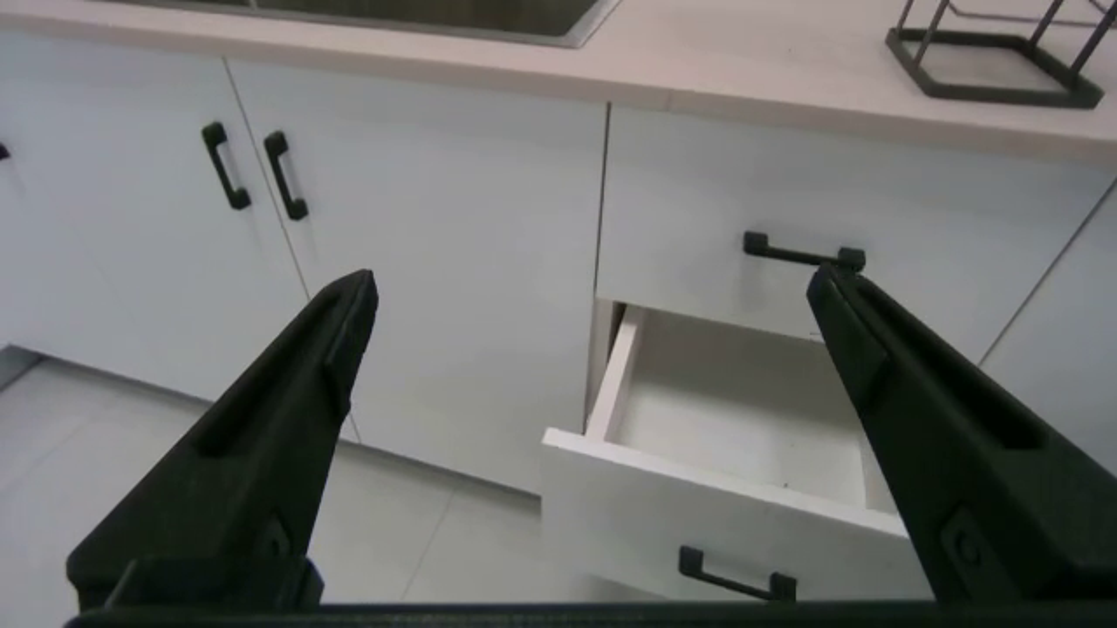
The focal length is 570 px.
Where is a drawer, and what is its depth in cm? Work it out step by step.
Position in the image: (960, 220)
Edge pixels: (605, 209), (1049, 266)
Size in pixels = sqrt((1049 - 605)**2 + (266 - 209)**2) = 448 px
Physical size ~ 37.2 cm
Distance = focal length * physical size / size in pixels = 570 * 37.2 / 448 = 47.3 cm
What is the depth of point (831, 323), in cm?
12.3
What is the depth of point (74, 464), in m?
1.024
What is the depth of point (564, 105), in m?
0.486
